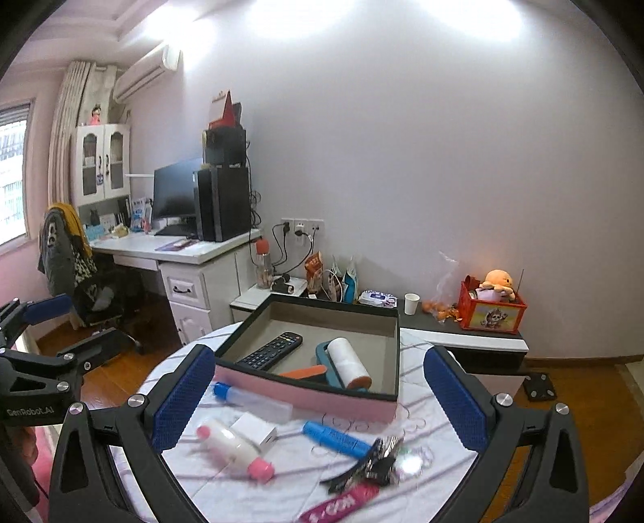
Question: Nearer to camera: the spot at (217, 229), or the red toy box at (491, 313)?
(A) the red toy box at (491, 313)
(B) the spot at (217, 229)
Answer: (A) the red toy box at (491, 313)

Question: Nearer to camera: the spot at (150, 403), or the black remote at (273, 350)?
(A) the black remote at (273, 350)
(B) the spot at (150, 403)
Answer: (B) the spot at (150, 403)

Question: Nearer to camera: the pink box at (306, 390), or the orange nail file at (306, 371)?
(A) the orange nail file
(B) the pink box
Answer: (B) the pink box

